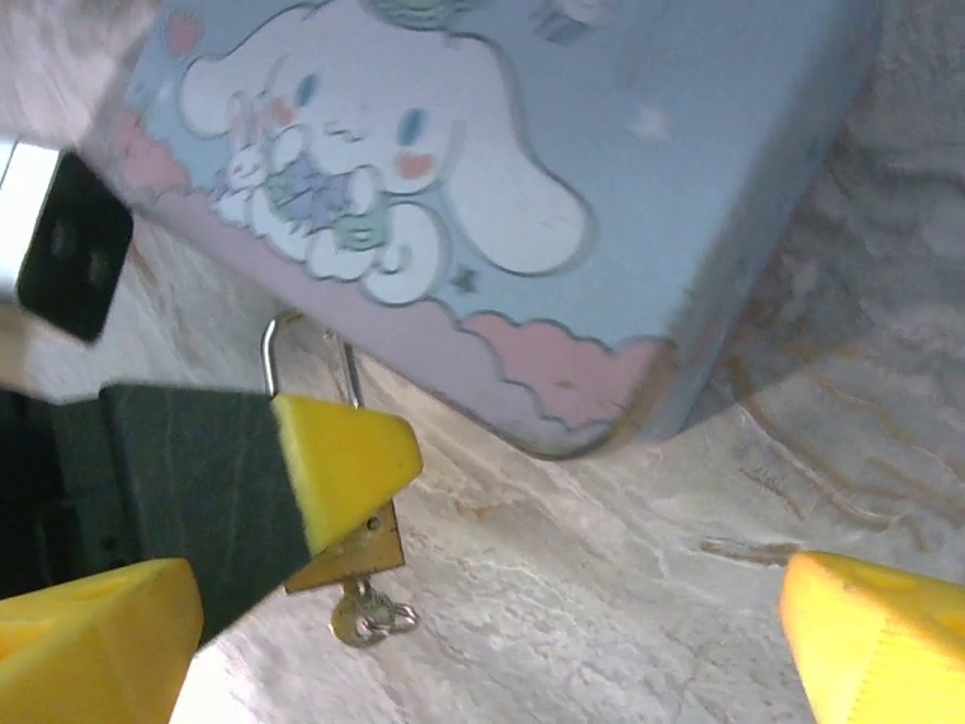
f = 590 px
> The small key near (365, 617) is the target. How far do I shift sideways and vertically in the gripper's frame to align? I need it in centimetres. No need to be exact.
3 cm left / 3 cm down.
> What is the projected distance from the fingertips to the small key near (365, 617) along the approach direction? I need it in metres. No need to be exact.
Roughly 0.02 m.
